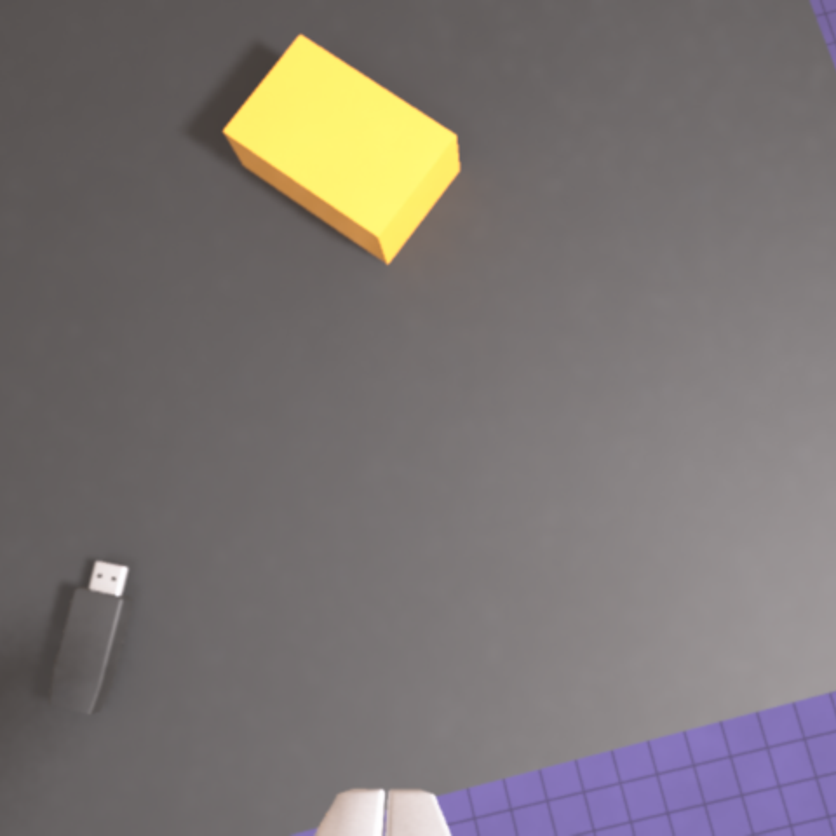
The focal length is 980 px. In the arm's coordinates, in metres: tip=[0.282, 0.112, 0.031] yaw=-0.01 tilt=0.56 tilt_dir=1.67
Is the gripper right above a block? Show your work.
Block: pixel (343, 148)
Spot straight below the gripper: (432, 722)
Offset right in the picture ≈ -0.021 m
Offset up in the picture ≈ 0.135 m
Picture right, in the arm's axes = (cos(yaw), sin(yaw)) = (cos(-0.01), sin(-0.01)) = (1.000, -0.010)
Picture up, in the arm's axes = (-sin(yaw), cos(yaw)) = (0.010, 1.000)
Move = offset right · picture right + offset up · picture up = -0.021 · (1.000, -0.010) + 0.135 · (0.010, 1.000) = (-0.020, 0.135) m
New position = tip + move = (0.282, 0.112) + (-0.020, 0.135) = (0.262, 0.247) m
Distance to move = √((-0.020)² + 0.135²) = 0.136 m
Lined up (within 0.02 m)? 0.136 ≥ 0.02, so no
